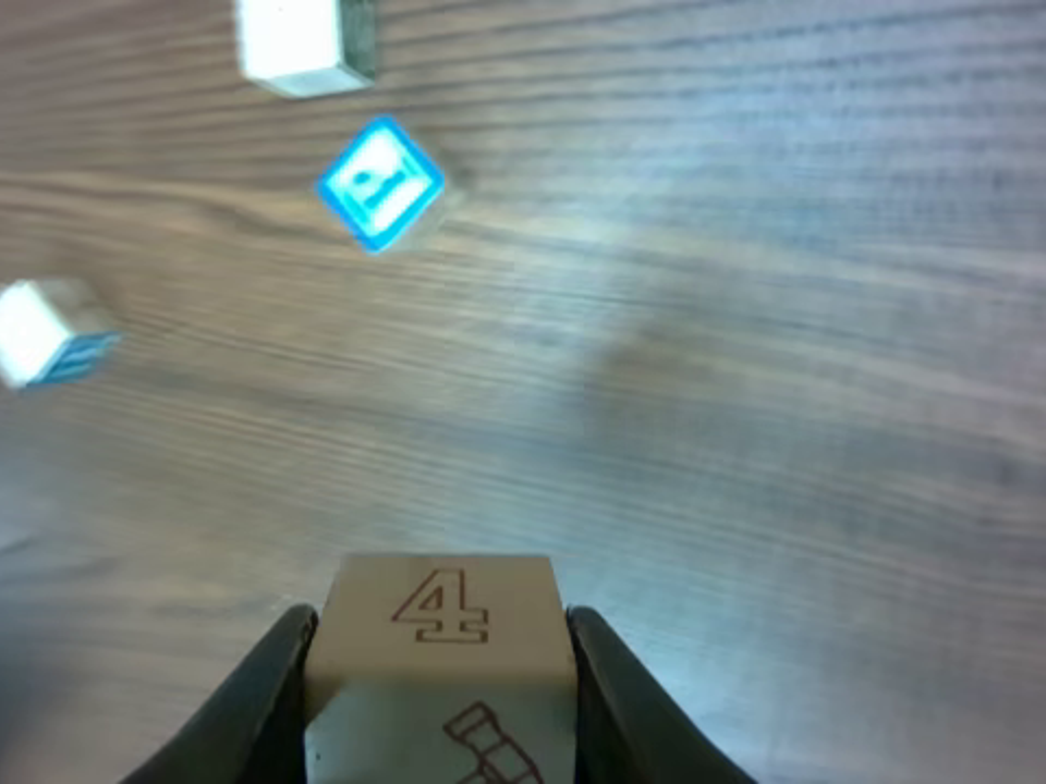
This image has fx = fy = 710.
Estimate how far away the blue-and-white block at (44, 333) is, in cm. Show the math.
Physical size ~ 4.5 cm
Opposite edges: (6, 287), (81, 378)
Size in pixels = sqrt((81 - 6)**2 + (378 - 287)**2) = 118 px
Depth = focal length * physical size / size in pixels = 710 * 4.5 / 118 = 27.1 cm
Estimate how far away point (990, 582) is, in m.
0.207
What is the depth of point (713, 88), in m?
0.208
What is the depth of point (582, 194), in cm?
22.4
